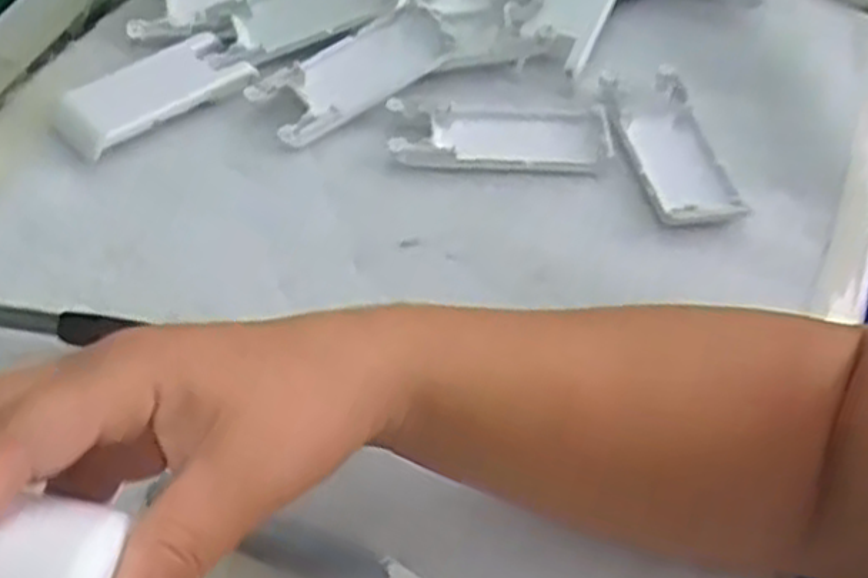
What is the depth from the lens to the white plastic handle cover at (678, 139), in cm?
49.1
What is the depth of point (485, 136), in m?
0.492
